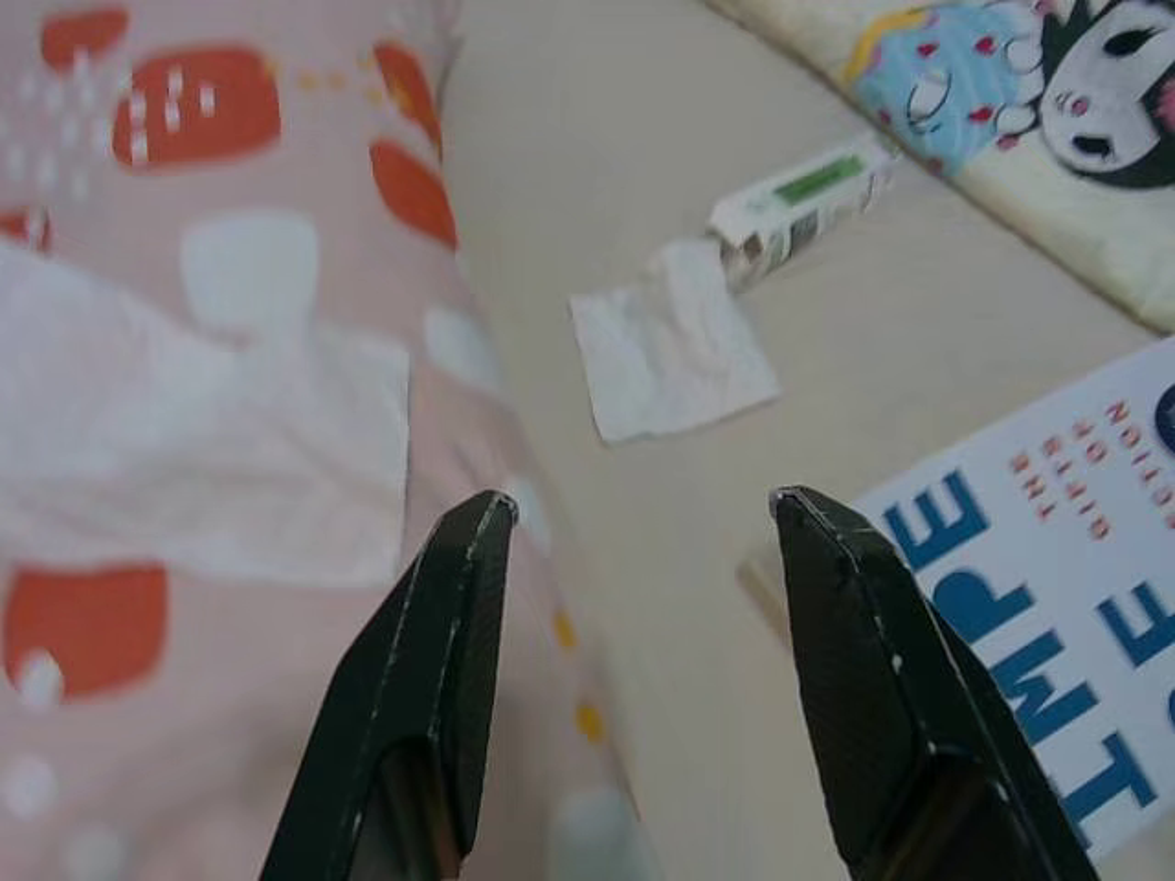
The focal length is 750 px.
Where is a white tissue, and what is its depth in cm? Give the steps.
Pixel: (674, 362)
Opposite edges: (588, 380), (741, 312)
Apparent size = √((741 - 588)² + (380 - 312)²) = 167 px
Real size ≈ 8.8 cm
Depth = focal length × real size / apparent size = 750 × 8.8 / 167 = 39.5 cm
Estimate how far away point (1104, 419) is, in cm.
30.3
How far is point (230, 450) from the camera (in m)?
0.21
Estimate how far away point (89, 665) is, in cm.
18.8
